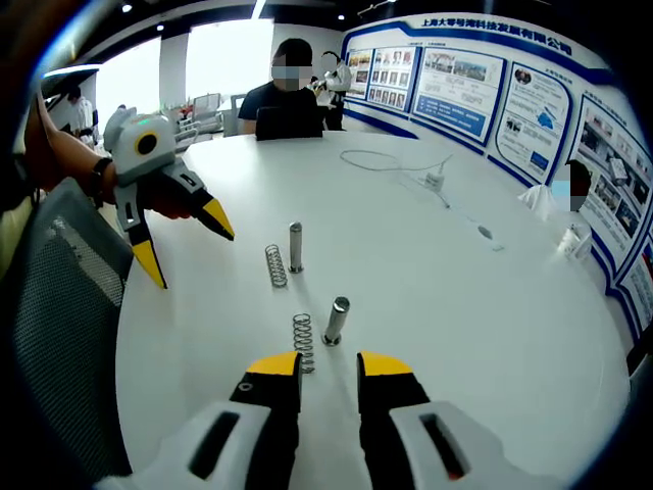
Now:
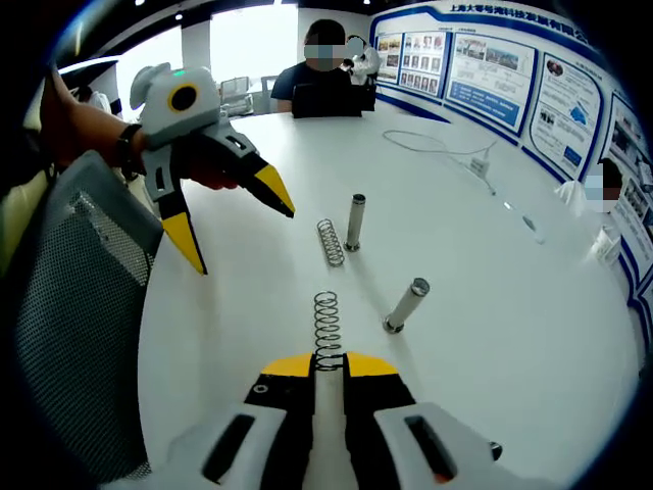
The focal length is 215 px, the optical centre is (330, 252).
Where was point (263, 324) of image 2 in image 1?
[218, 338]
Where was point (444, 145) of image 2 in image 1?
[401, 161]
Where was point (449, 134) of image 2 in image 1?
[405, 150]
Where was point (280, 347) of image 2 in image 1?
[231, 358]
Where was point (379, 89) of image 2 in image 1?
[347, 105]
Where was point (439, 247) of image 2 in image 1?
[382, 264]
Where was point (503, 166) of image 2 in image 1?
[460, 179]
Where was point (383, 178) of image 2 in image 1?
[333, 200]
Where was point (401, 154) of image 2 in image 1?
[355, 174]
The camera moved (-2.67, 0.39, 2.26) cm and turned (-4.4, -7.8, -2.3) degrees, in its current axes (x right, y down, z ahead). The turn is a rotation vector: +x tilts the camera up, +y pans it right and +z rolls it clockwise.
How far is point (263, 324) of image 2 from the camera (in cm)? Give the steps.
In image 1: (218, 338)
Lens distortion: too large to triangulate
Estimated depth ~ 15.5 cm
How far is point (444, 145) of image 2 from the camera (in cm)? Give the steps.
In image 1: (401, 161)
Lens distortion: too large to triangulate
Estimated depth ~ 49.0 cm
